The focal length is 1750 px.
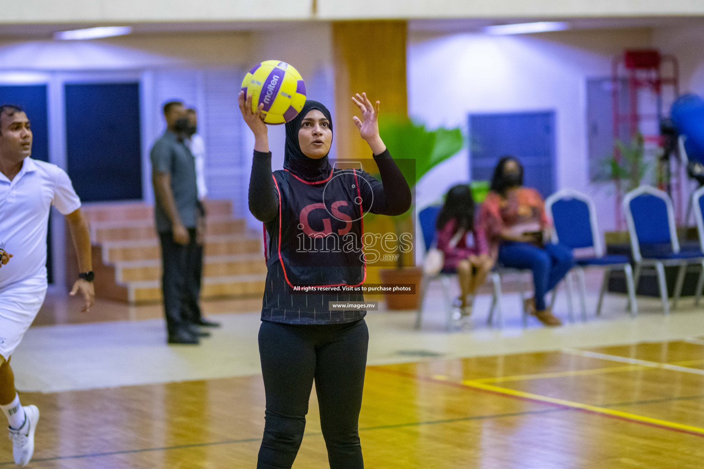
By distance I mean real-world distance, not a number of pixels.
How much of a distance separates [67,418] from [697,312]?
838 cm

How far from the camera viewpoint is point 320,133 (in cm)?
541

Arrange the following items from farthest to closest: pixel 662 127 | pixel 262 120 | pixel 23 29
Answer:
pixel 23 29 > pixel 662 127 > pixel 262 120

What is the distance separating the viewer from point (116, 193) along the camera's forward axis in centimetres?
2302

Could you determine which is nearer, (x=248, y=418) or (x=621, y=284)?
(x=248, y=418)

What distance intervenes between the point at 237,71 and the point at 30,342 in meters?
9.76

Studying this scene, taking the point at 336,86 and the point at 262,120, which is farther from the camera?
the point at 336,86

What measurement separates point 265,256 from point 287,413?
1.75 feet

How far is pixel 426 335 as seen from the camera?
47.6 feet

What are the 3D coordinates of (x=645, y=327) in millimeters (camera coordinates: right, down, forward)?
(2447, 778, 14602)

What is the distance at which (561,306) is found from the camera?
688 inches

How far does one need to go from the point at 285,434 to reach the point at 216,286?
48.8 ft

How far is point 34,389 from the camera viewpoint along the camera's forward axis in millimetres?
10758

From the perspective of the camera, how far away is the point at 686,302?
57.0 feet

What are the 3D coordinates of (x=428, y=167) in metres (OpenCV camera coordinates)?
(0.75, -0.65, 17.09)

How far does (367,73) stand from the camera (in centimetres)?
1842

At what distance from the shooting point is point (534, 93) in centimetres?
2414

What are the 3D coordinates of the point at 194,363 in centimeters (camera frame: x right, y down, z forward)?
(-111, 91, 1232)

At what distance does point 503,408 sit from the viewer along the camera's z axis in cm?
942

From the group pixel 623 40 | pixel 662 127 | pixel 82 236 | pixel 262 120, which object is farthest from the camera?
pixel 623 40

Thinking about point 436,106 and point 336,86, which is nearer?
point 336,86

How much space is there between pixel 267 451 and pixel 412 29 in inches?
707

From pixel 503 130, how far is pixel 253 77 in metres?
18.9
